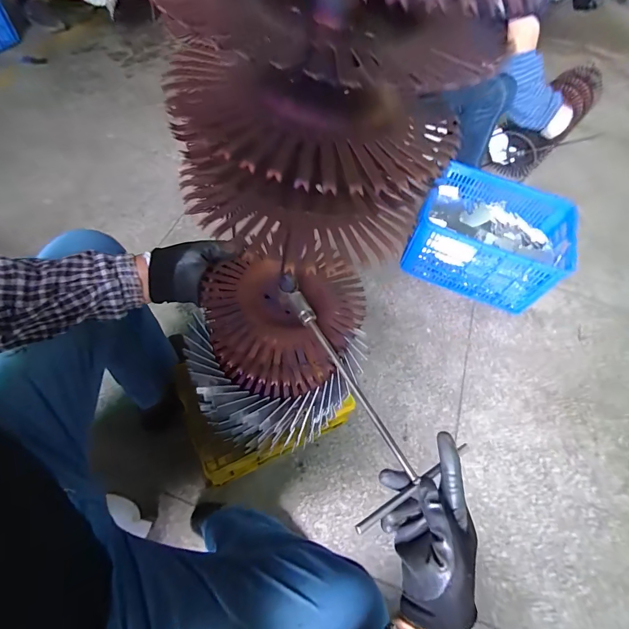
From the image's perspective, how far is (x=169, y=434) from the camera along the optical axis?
0.965m

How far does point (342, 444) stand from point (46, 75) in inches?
70.03

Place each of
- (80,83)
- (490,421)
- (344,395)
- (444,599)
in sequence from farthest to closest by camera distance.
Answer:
(80,83) → (490,421) → (344,395) → (444,599)

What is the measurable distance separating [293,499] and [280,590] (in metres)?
0.460

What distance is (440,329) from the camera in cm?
117.3

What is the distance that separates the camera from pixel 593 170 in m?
1.828

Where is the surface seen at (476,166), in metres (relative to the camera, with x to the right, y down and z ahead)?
(0.537, -0.493, 1.185)

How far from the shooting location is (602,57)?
1870mm

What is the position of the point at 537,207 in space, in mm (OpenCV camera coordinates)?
(730, -352, 1167)

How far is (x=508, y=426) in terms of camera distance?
1022mm

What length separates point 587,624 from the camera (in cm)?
79.3

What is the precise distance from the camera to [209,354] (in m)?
0.613

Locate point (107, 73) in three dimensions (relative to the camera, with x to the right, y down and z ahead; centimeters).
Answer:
(-86.2, -100.5, 148.3)

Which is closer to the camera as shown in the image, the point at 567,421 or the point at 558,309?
the point at 567,421

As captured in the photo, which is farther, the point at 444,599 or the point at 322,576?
the point at 322,576

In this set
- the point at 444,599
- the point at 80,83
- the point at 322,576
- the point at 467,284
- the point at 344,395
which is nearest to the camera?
the point at 444,599

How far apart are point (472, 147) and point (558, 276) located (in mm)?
480

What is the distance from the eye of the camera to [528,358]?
112.6cm

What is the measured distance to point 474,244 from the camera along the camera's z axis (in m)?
1.073

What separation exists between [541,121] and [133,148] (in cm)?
141.1

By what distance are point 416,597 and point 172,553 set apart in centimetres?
33.5

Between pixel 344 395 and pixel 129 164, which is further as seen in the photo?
pixel 129 164

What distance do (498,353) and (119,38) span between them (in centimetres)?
202.9
